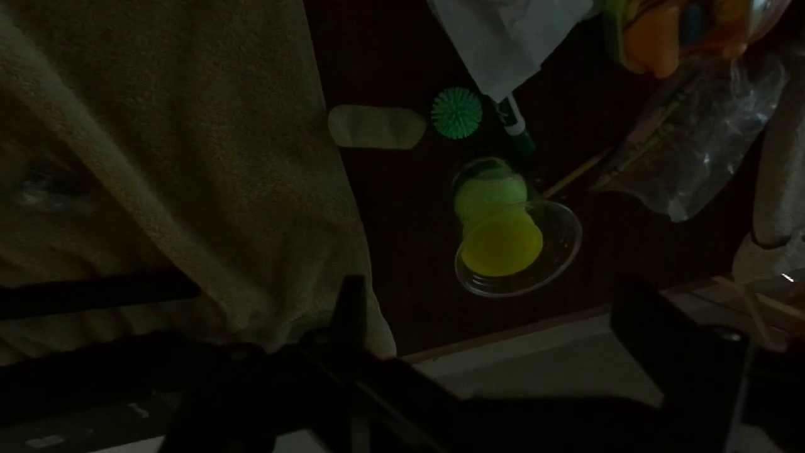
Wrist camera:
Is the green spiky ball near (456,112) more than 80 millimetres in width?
No.
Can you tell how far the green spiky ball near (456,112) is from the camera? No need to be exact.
344 millimetres.
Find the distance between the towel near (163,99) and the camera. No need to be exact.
310 millimetres.
